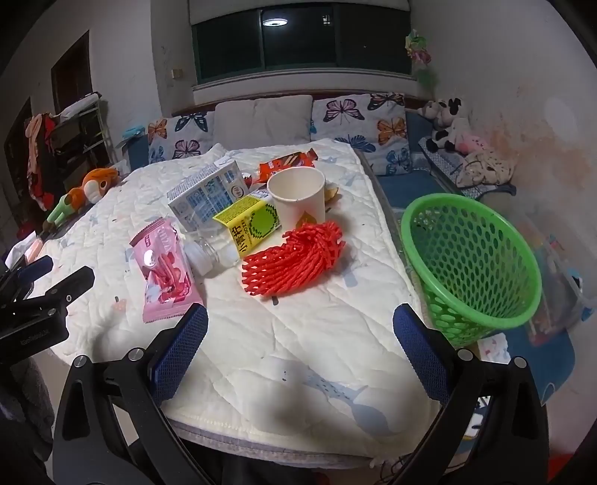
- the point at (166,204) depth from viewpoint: 17 inches
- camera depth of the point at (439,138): 41 inches
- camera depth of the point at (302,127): 45 inches
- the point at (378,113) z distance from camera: 42 inches
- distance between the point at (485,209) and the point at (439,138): 39 inches
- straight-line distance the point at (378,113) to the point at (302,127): 17 inches
